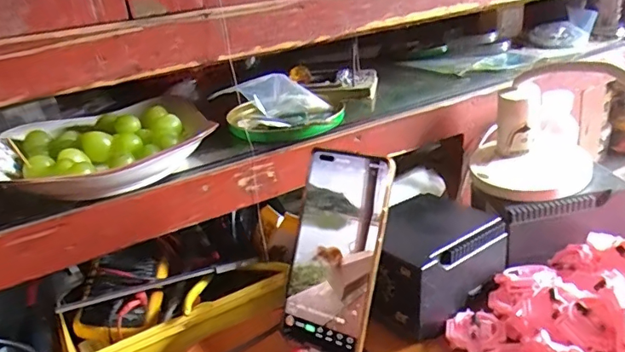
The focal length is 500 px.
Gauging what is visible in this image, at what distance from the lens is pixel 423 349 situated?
1.548 ft

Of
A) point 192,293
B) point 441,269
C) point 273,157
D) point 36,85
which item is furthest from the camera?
point 192,293

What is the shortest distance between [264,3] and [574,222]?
1.315 ft

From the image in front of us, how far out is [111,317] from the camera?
540 mm

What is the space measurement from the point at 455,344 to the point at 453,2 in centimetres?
37.7

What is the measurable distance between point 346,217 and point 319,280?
0.06 m

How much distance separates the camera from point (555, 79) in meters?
0.71

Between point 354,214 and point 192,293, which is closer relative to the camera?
point 354,214

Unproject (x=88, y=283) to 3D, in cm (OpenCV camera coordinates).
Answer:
(-26.0, 12.5, 57.4)

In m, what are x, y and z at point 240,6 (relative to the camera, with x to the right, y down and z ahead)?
(-0.066, -0.156, 0.459)

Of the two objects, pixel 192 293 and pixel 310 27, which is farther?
pixel 192 293

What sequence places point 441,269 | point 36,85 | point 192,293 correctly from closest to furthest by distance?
1. point 36,85
2. point 441,269
3. point 192,293

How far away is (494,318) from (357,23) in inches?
12.80

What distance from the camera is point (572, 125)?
65.0cm

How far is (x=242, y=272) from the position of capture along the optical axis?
1.948 feet

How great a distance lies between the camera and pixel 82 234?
422mm

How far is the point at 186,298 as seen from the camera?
22.09 inches

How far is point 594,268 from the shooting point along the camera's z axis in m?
0.48

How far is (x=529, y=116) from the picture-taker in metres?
0.58

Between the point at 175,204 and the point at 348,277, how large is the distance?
17.2 cm

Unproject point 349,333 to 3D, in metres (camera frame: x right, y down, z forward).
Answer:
(0.029, 0.125, 0.393)

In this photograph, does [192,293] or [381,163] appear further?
[192,293]

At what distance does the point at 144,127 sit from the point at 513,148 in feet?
1.38
